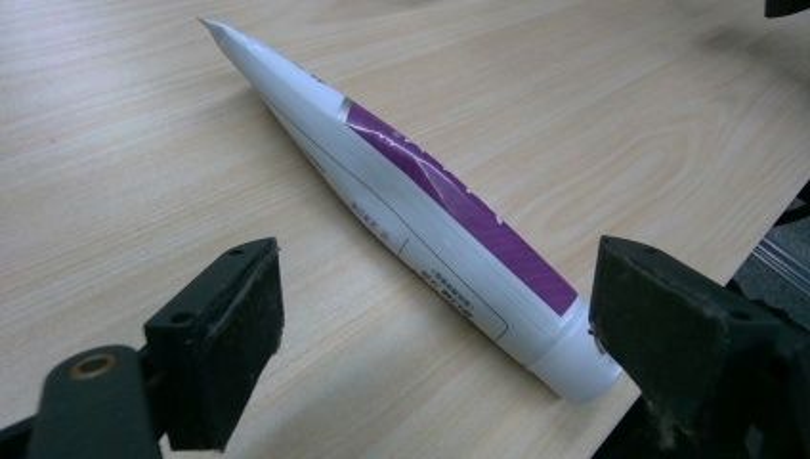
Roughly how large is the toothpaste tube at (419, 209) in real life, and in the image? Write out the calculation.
Real size ≈ 19.3 cm
Edges: (215, 21), (610, 386)
Apparent size = sqrt((610 - 215)^2 + (386 - 21)^2) = 538 px
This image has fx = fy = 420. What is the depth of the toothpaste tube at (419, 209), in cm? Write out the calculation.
Distance from the camera = focal length * real size / apparent size = 420 * 19.3 / 538 = 15.1 cm
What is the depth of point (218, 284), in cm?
7.4
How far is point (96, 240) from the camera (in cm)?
14.2
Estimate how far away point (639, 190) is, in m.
0.207
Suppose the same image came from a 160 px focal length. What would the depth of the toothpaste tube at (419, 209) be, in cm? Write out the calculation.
Distance from the camera = focal length * real size / apparent size = 160 * 19.3 / 538 = 5.7 cm
